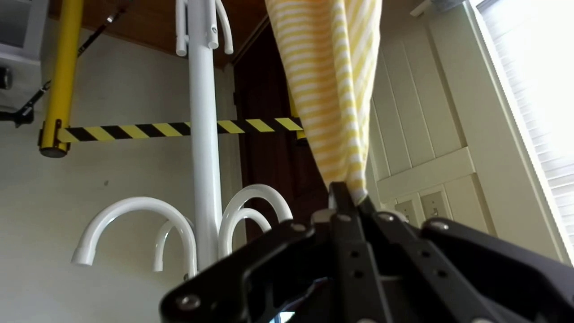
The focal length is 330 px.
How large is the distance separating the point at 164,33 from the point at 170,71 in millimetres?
235

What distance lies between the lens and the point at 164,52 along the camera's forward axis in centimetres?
218.2

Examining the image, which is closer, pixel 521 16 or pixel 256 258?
pixel 256 258

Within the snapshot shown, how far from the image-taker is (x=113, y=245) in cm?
158.5

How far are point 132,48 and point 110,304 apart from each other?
1472 mm

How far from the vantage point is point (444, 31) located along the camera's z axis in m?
1.03

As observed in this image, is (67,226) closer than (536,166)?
No

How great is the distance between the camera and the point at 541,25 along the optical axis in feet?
2.78

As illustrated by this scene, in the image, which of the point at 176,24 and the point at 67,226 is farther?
the point at 67,226

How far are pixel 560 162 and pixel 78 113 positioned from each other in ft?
6.54

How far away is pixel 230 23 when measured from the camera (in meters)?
2.02

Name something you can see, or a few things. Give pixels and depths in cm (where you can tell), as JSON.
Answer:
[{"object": "yellow post", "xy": [65, 76], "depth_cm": 112.7}, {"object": "bright window", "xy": [545, 89]}, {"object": "panelled wall", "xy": [403, 112], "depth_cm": 114.2}]

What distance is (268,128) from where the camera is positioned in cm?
114.2

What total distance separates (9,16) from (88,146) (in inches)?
24.67

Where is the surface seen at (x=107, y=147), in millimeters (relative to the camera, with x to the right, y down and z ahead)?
(-958, -86, 1730)

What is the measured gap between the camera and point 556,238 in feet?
2.40

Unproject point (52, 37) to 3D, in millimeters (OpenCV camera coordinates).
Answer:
(-1203, -640, 1669)

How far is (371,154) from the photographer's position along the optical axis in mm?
1240
